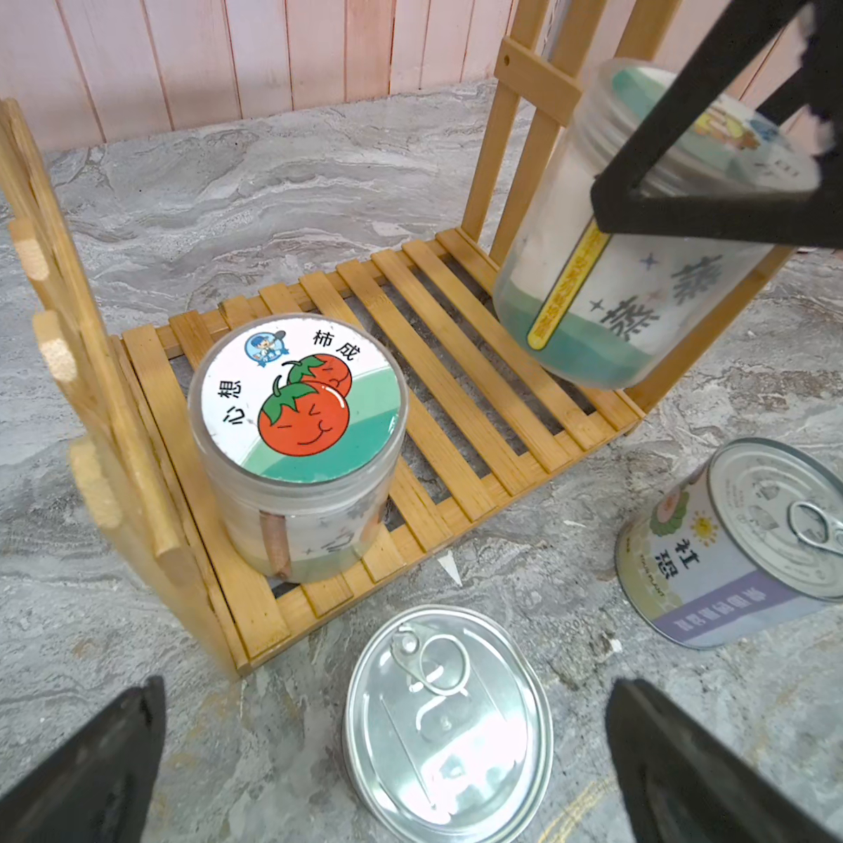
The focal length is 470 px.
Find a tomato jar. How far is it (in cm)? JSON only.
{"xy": [296, 399], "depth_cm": 17.7}
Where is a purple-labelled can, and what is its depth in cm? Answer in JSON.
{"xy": [756, 546], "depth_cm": 19.9}
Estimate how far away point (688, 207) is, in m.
0.13
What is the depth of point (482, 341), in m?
0.35
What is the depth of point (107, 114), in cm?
45.8
